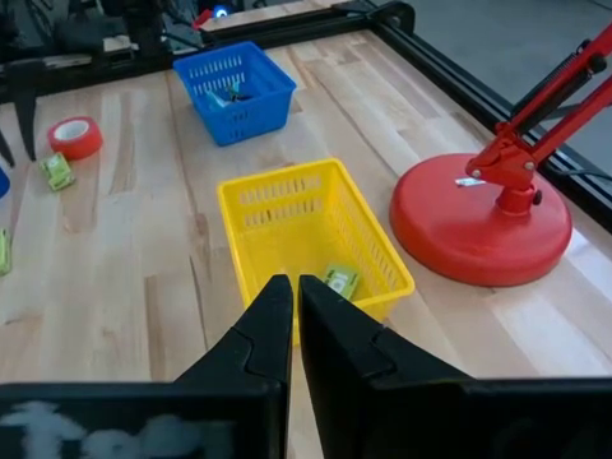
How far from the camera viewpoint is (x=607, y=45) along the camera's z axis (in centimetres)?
26.5

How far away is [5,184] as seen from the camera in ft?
1.414

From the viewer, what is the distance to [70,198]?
0.425 metres

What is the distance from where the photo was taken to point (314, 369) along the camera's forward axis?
91 millimetres

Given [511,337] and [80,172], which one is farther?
[80,172]

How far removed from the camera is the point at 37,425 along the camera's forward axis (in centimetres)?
3.2

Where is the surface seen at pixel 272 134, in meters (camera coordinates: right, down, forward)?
(-0.042, -0.114, 0.495)

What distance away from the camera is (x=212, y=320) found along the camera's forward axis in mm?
321

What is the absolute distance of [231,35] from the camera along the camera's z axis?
2.179ft

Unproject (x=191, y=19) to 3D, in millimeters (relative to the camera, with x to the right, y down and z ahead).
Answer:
(-189, -347, 663)

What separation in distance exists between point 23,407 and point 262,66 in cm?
54.2

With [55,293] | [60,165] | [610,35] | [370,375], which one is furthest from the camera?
[60,165]

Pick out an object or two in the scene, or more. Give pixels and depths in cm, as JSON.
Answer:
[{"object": "red tape roll", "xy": [75, 135], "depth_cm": 47.5}, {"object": "green stapler", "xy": [56, 171], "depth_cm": 43.3}]

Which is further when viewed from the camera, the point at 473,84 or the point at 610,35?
the point at 473,84

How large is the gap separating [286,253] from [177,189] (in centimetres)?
14.8

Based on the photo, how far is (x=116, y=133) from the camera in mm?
507

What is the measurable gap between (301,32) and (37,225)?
19.27 inches

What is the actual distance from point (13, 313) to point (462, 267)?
1.223 feet
